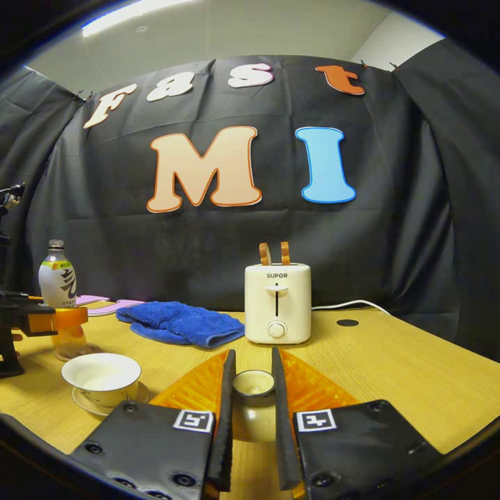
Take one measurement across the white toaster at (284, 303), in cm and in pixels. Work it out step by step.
Physical size ≈ 12.1 cm
Endpoints: (245, 303), (310, 303)
Apparent size = 310 − 245 = 65 px
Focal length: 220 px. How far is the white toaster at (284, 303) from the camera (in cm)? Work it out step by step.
Distance = focal length × physical size / apparent size = 220 × 12.1 / 65 = 41.0 cm
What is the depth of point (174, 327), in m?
0.42
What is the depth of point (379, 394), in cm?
18.7
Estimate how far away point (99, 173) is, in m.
0.67
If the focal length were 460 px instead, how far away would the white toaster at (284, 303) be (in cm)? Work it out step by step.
Distance = focal length × physical size / apparent size = 460 × 12.1 / 65 = 85.6 cm
